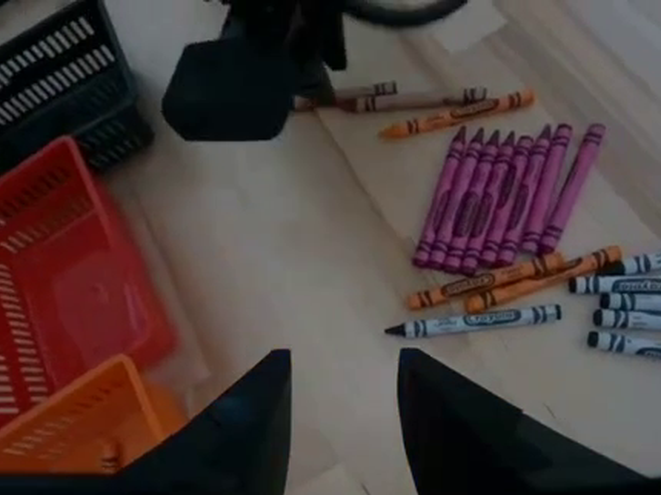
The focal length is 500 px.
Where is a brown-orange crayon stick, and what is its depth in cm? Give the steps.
Position in the image: (587, 263)
Endpoints: (465, 307), (620, 251)
Apparent size = sqrt((620 - 465)^2 + (307 - 251)^2) = 165 px
Real size: about 8.4 cm
Distance = focal length * real size / apparent size = 500 * 8.4 / 165 = 25.5 cm
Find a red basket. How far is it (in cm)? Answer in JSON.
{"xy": [51, 298], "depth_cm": 34.4}
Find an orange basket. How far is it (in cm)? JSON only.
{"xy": [108, 417], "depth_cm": 28.8}
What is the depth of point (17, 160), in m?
0.39
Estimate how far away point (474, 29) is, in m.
0.33
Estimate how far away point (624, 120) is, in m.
0.28
